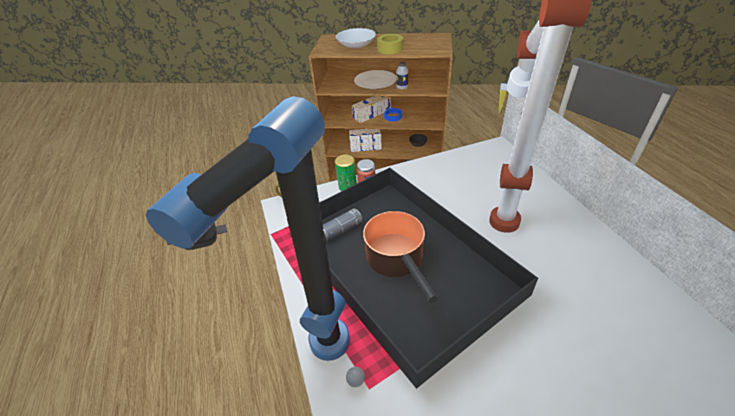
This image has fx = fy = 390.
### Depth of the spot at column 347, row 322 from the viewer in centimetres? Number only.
100.0

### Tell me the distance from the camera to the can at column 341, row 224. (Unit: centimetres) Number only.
119.2

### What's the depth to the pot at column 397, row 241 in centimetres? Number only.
118.5

